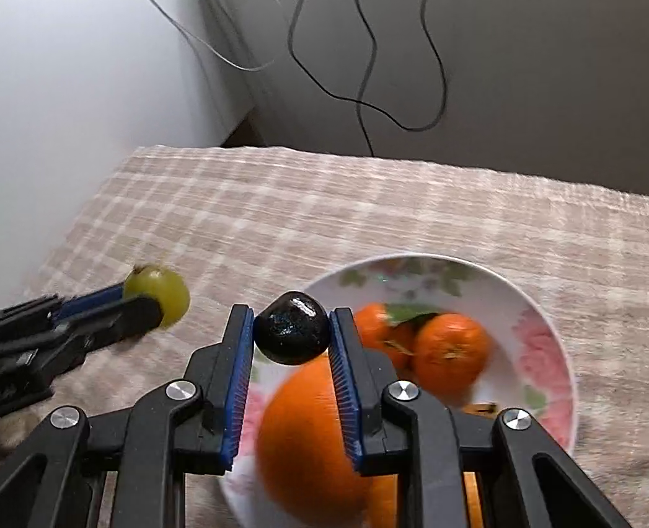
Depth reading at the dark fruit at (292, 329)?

Approx. 4.7 in

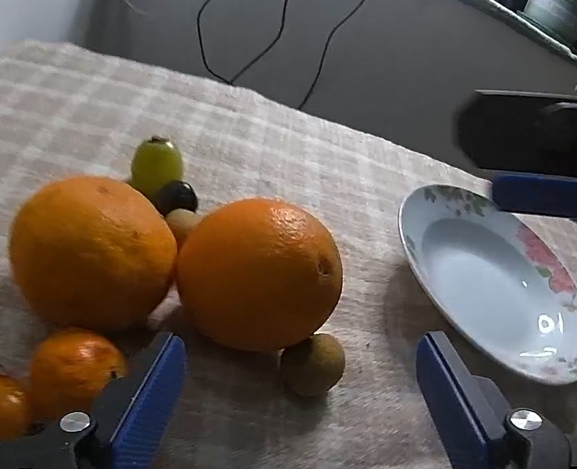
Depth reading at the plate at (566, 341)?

Approx. 9.7 in

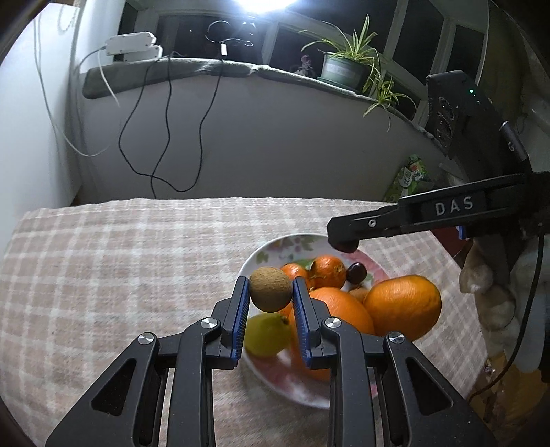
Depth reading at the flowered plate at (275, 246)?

Approx. 8.3 in

